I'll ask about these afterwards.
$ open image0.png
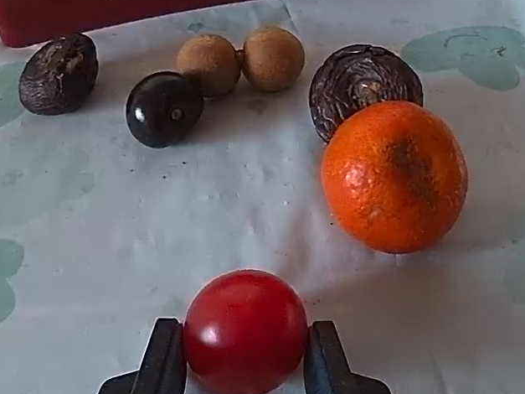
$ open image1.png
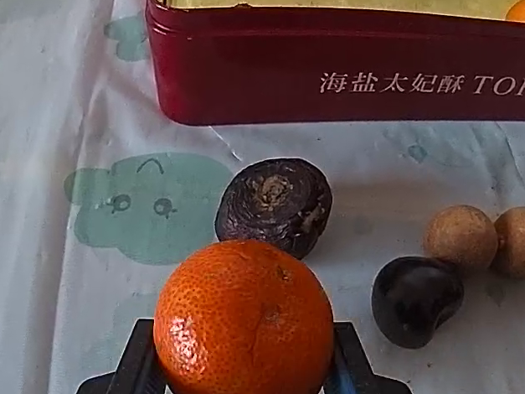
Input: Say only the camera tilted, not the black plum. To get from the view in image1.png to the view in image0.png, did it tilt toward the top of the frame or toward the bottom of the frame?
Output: toward the bottom of the frame
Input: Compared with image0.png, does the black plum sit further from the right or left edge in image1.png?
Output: left
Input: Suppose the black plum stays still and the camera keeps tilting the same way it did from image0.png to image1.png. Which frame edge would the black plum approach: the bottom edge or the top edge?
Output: the bottom edge
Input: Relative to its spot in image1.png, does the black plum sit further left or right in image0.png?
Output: left
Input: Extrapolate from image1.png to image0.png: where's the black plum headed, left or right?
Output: left
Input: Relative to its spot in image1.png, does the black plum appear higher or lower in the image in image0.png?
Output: higher
